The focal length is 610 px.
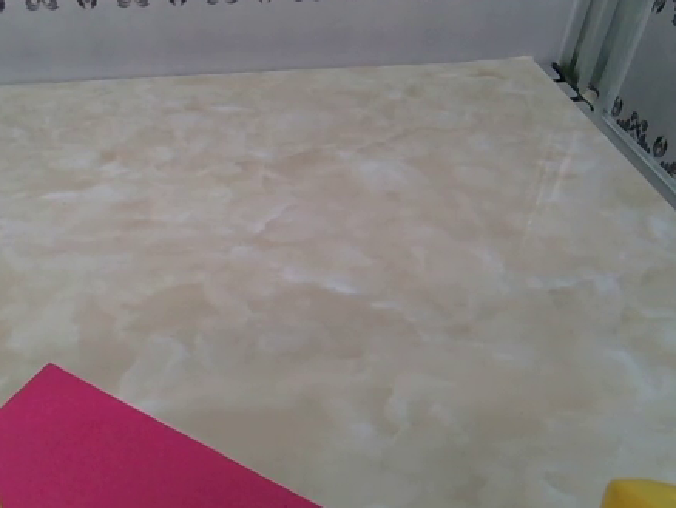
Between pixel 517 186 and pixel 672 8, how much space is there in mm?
214

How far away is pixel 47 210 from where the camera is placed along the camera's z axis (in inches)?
11.41

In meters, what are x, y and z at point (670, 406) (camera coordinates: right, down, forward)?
(0.126, 0.058, 0.234)

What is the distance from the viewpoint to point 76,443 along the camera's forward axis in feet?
0.638

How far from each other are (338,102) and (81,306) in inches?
8.90

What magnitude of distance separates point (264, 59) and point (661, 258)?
12.13 inches

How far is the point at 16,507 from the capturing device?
0.176 metres

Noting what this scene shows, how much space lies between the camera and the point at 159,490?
18.6 cm

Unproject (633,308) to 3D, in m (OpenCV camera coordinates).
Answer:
(0.130, 0.024, 0.274)

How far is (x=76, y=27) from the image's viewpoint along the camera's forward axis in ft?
1.395

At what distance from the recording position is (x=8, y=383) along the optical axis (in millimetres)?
209

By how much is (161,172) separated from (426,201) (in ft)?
0.467

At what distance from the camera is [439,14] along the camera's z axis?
47.6 centimetres

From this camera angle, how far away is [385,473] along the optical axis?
0.202m

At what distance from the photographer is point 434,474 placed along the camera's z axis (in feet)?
0.666

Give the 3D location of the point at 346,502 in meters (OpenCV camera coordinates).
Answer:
(0.003, 0.080, 0.192)

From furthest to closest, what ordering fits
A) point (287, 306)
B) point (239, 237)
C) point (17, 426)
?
point (239, 237) > point (287, 306) > point (17, 426)

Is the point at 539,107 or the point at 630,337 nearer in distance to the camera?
the point at 630,337

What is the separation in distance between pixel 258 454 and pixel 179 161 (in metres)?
0.189

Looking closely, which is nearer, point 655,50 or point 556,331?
point 556,331

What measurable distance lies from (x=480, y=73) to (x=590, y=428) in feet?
0.995

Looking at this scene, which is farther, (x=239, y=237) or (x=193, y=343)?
(x=239, y=237)

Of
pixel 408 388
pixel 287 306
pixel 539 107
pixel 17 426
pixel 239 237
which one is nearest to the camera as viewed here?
pixel 17 426
